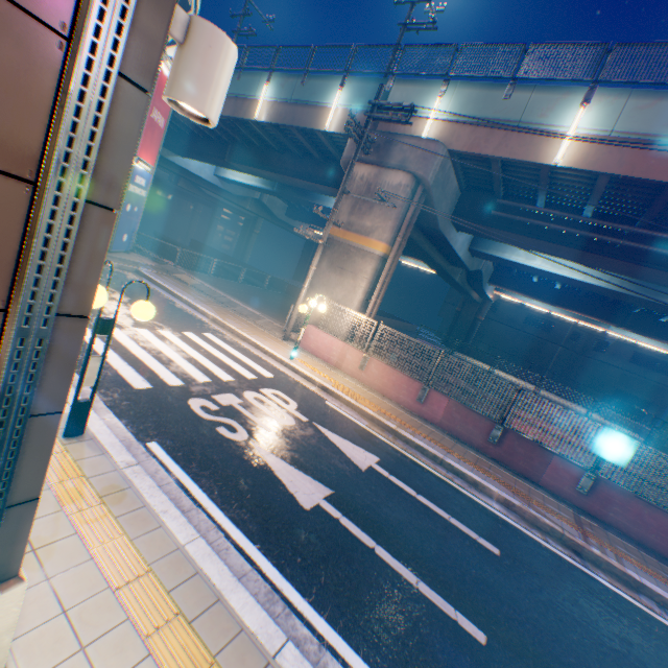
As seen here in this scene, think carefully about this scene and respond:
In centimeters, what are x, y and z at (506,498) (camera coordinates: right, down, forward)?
(399, 380, 772)

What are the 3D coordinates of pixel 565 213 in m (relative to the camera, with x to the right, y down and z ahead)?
(9.62, -5.02, 13.90)

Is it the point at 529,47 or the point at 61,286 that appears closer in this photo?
the point at 61,286

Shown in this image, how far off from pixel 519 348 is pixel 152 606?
2069 inches

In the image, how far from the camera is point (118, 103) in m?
1.49

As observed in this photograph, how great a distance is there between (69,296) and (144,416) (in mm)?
4812

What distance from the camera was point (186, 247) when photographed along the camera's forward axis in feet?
111

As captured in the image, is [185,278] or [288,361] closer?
[288,361]

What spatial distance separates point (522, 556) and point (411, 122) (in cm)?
1497

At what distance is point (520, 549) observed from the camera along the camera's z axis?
20.8 feet

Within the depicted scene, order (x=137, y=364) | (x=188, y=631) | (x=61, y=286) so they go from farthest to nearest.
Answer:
(x=137, y=364), (x=188, y=631), (x=61, y=286)

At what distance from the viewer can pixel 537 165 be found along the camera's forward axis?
1158 centimetres

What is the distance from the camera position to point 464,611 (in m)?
4.45

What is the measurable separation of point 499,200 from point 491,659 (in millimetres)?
15619

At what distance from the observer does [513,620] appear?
15.1ft

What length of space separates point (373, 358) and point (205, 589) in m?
9.28

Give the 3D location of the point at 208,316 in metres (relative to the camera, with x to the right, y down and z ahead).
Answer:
(-4.92, -0.67, 13.06)

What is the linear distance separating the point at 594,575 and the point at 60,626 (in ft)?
27.9

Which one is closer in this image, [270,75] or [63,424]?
[63,424]

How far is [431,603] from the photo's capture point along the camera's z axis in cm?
436

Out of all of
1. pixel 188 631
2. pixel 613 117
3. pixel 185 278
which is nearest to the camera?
pixel 188 631

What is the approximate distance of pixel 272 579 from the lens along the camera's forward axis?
3.82 meters

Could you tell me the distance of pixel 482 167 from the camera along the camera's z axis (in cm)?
1387
